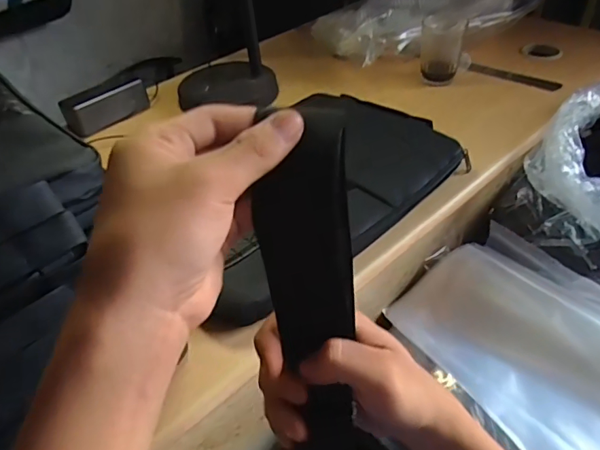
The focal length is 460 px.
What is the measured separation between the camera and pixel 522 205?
0.635 meters

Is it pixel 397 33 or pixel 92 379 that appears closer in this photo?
pixel 92 379

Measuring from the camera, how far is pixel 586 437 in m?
0.474

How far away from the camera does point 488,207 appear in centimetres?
69.6

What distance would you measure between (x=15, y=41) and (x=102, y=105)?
1.960ft

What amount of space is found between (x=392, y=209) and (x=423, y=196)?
4.6 centimetres

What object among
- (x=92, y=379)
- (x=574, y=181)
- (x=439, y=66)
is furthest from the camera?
(x=439, y=66)

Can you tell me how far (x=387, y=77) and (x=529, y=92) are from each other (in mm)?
224

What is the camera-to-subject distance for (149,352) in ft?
0.582

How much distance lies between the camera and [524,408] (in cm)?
49.7

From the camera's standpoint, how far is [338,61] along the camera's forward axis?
2.789 feet

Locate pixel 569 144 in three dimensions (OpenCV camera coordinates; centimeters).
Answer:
(33.3, -9.9, 57.2)

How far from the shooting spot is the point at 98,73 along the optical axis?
1.235 m

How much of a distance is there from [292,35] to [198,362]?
0.776 m

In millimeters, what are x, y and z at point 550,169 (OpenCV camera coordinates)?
(316, -70, 583)

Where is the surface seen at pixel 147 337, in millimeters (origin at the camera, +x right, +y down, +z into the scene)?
(-59, 43, 175)

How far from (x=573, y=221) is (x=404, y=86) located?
1.084ft

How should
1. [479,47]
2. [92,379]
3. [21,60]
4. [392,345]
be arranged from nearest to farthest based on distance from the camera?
1. [92,379]
2. [392,345]
3. [479,47]
4. [21,60]

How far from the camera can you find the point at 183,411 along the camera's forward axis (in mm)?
368

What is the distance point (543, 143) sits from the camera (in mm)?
611

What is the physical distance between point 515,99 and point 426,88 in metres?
0.135

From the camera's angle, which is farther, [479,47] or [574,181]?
[479,47]

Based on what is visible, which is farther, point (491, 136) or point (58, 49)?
point (58, 49)
